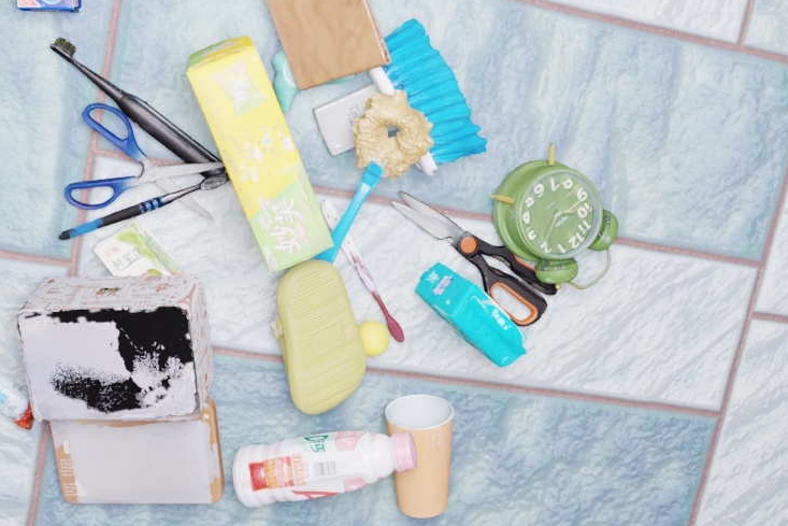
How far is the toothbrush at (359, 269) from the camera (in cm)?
109.6
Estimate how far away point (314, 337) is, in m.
1.024
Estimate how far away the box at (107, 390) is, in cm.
101.5
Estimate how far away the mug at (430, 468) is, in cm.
112.5
